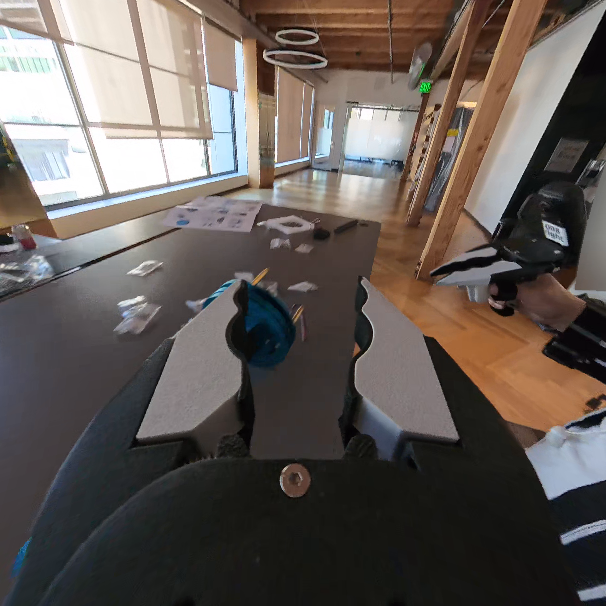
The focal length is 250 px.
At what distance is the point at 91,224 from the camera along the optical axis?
321.0cm

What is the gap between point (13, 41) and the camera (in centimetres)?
244.4

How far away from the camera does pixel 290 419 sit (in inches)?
11.49

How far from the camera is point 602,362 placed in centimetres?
33.7

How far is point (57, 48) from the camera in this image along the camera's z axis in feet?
9.056

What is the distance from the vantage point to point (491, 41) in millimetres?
4952

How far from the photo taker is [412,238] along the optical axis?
419.8 centimetres

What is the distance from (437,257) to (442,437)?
3110mm

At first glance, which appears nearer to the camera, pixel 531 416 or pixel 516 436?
pixel 516 436

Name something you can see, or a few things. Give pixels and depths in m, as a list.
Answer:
- desk (82,344): 0.361 m

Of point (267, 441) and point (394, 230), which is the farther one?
point (394, 230)

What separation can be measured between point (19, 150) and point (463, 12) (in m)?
6.109

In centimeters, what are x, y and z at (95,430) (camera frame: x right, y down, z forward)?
(-5.1, 3.2, 6.3)

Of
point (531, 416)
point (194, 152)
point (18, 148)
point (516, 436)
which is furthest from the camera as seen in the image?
point (194, 152)

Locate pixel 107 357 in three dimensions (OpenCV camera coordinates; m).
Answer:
(-0.266, 0.074, 0.345)

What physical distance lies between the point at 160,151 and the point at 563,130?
6.138 m

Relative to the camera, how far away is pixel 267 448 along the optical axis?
264mm

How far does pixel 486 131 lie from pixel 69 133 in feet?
14.741
